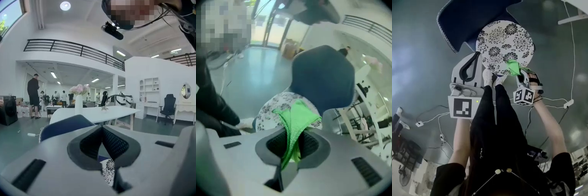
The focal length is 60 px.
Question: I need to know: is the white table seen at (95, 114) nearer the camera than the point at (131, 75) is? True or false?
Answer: True

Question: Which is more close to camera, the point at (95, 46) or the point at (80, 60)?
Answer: The point at (80, 60)

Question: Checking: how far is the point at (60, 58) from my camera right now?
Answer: 1.95 m

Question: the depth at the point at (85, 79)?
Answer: 4.81 m

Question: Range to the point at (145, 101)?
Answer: 2.40 m

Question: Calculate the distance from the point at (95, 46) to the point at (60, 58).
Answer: 2.18 m

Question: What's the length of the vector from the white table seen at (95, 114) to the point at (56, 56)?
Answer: 2.77 m

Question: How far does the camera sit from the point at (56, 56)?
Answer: 1.87 m

